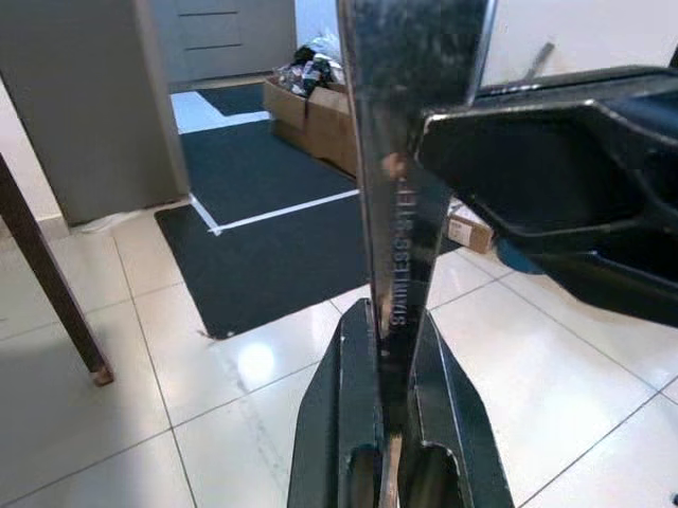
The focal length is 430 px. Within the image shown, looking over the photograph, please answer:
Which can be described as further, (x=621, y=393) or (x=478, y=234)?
(x=478, y=234)

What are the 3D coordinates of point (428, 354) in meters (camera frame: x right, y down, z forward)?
(0.016, 0.019, 0.082)

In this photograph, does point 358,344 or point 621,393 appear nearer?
point 358,344

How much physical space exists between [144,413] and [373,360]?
111.2 cm

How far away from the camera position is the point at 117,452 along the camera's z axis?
36.90 inches

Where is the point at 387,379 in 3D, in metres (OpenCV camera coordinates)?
(0.008, 0.023, 0.080)

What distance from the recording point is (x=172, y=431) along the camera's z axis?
0.977 m

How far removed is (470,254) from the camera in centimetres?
154.0

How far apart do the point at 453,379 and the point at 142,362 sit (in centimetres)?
122.0

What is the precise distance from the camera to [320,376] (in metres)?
0.083

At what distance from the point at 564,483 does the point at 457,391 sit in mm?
1038

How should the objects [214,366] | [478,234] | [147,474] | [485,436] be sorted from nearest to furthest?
1. [485,436]
2. [147,474]
3. [214,366]
4. [478,234]

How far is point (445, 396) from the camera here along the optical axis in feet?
0.230

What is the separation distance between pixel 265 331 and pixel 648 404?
99.1 cm

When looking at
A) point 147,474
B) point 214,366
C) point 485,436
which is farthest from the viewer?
point 214,366

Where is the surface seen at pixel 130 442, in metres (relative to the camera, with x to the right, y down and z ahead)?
(-0.473, 0.423, 0.953)

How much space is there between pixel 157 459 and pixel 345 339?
1035 millimetres

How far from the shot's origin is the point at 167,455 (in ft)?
3.060

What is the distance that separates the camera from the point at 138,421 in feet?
3.264

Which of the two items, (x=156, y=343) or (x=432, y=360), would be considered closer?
(x=432, y=360)

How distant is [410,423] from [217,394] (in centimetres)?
108.7

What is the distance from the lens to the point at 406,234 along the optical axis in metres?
0.065

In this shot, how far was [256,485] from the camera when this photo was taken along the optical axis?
886 millimetres
